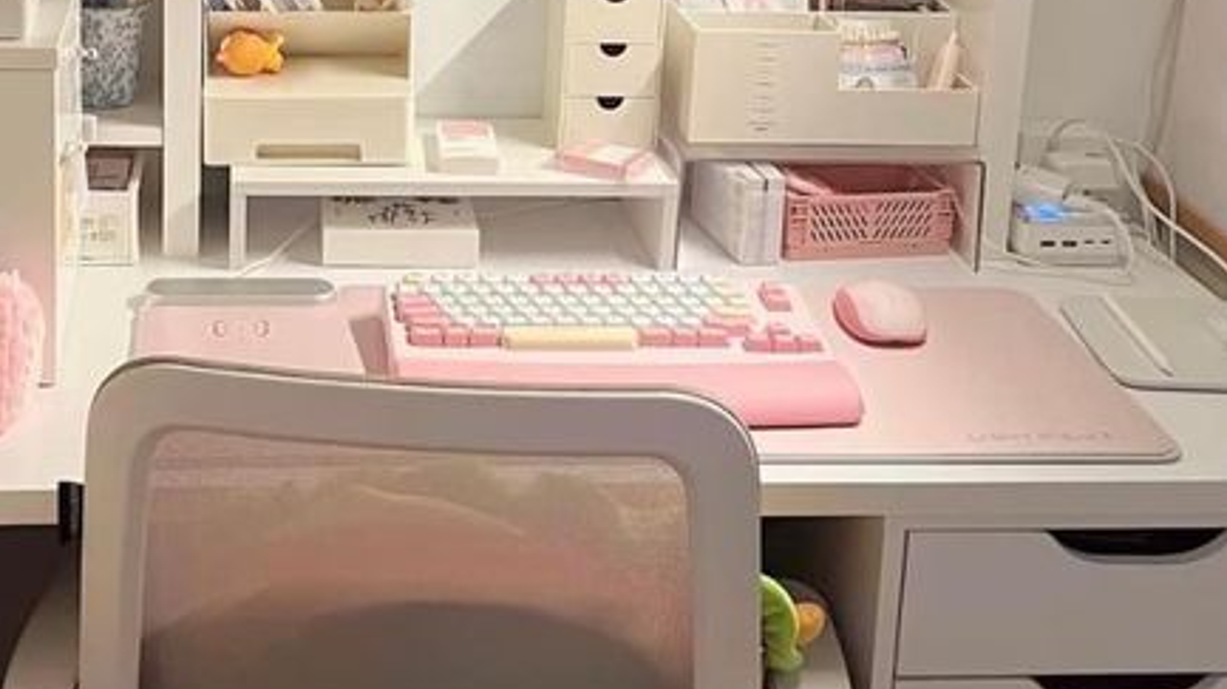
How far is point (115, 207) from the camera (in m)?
2.24
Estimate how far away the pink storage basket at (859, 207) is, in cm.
234.8
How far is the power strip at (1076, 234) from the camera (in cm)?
233.4
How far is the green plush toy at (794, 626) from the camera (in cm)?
172.5
